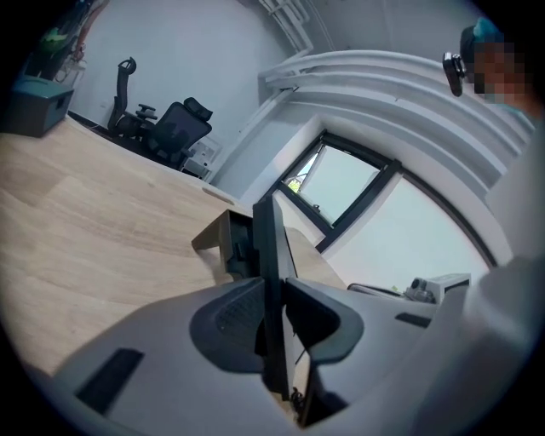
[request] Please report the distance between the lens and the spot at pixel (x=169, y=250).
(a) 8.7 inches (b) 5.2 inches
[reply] (b)
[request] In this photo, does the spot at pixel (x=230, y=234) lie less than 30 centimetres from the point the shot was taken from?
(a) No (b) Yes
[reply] (b)
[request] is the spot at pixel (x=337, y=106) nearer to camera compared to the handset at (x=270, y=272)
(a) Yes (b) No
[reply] (b)
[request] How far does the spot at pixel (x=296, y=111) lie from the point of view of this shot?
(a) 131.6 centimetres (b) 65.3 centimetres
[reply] (a)
